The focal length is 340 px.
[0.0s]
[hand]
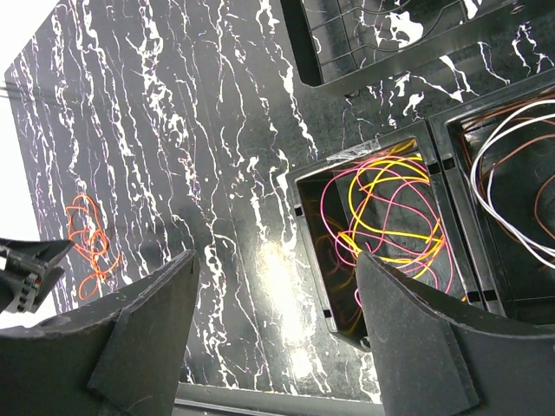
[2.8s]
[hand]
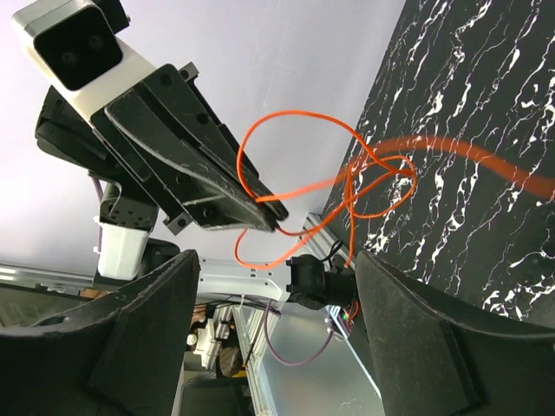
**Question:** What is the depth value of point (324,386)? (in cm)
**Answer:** 68.9 cm.

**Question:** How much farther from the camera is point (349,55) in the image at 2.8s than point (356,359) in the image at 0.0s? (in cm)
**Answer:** 44.0 cm.

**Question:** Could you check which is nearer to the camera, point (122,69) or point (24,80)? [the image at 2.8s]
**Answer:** Point (122,69).

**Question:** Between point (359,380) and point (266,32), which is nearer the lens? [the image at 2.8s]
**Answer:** Point (359,380).

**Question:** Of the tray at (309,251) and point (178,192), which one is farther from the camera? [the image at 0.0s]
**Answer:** Point (178,192).

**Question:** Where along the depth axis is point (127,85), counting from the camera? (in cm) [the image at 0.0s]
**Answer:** 52.8 cm.

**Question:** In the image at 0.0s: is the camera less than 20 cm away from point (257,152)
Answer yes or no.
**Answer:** No.

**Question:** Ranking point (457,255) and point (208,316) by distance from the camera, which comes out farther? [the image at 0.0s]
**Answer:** Point (208,316).

